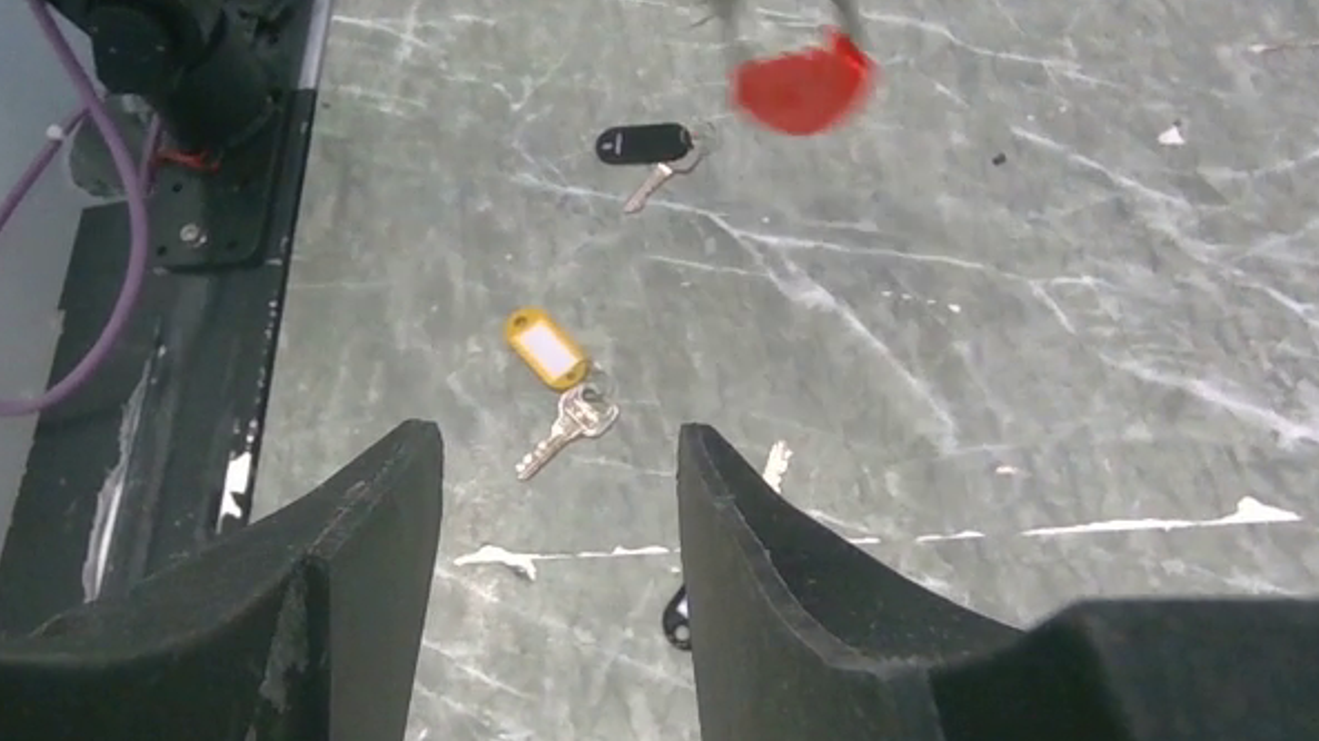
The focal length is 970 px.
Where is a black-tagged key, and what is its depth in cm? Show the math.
Location: (648, 143)
Opposite edges: (596, 148), (692, 141)
Size in pixels = sqrt((692 - 596)^2 + (148 - 141)^2) = 96 px
True size: about 4.9 cm
Distance = focal length * true size / size in pixels = 970 * 4.9 / 96 = 49.5 cm
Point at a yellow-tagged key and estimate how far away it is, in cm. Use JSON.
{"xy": [543, 348], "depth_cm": 44.9}
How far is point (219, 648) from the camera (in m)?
0.065
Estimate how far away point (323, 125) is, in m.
0.543
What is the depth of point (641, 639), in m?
0.386
